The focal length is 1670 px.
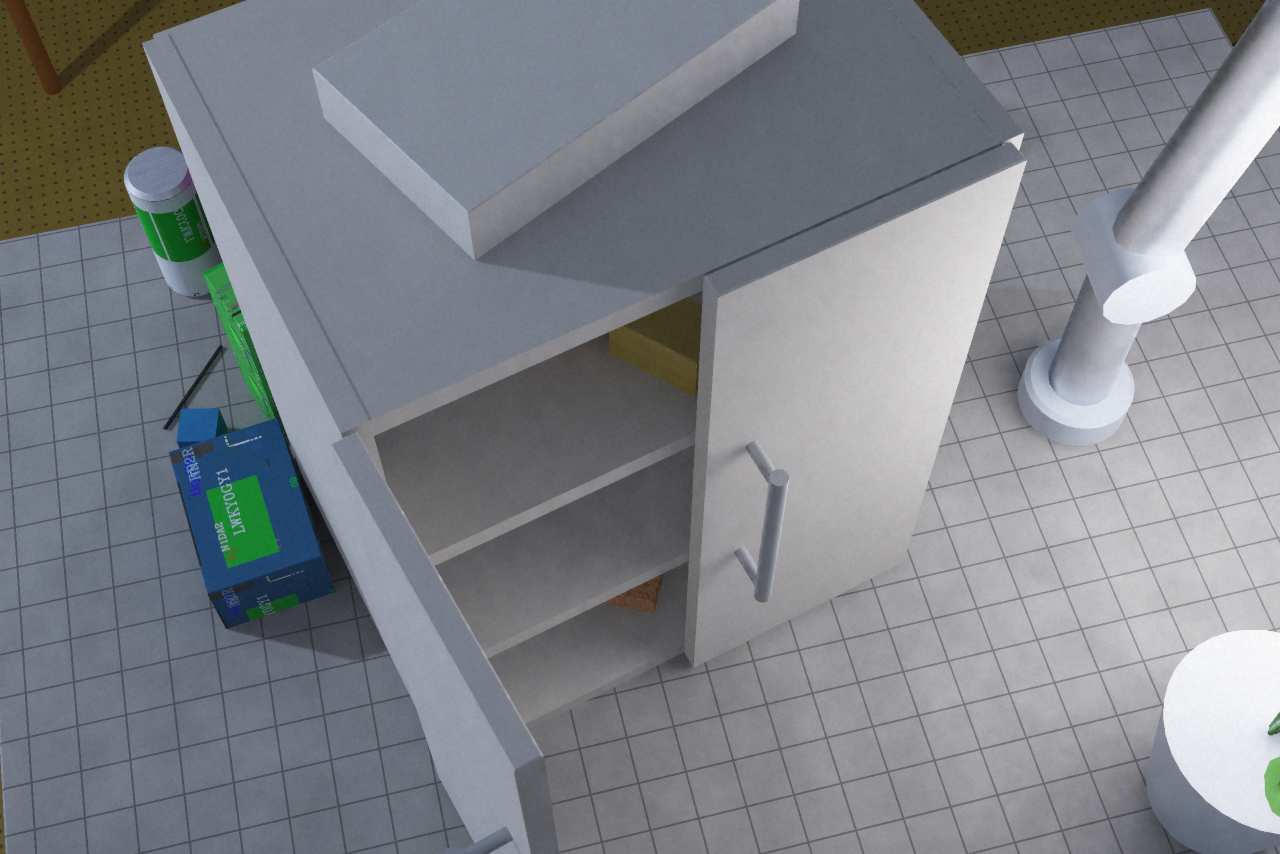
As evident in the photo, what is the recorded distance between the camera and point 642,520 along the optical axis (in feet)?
3.531

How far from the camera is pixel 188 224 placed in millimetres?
1288

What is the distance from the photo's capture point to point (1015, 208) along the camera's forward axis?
4.630ft

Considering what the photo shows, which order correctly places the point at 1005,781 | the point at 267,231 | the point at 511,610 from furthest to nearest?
the point at 1005,781, the point at 511,610, the point at 267,231

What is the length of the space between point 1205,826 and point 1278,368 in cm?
42.6

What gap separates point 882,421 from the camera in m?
1.012

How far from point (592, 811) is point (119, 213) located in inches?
67.26

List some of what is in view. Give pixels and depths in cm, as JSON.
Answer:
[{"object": "can", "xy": [172, 218], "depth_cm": 127.4}]

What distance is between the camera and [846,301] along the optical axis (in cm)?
86.4

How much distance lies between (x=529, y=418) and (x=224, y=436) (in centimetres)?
38.0

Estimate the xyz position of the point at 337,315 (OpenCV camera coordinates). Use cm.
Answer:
(-14.4, -5.3, 79.1)

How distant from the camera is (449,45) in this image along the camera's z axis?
2.713ft

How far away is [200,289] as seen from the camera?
1.355 m

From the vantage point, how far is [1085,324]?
46.99 inches

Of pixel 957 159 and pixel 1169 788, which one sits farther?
pixel 1169 788

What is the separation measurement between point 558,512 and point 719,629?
0.528ft

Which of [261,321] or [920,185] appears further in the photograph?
[261,321]

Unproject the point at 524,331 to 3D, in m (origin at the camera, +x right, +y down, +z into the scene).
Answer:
(-0.054, -0.045, 0.786)
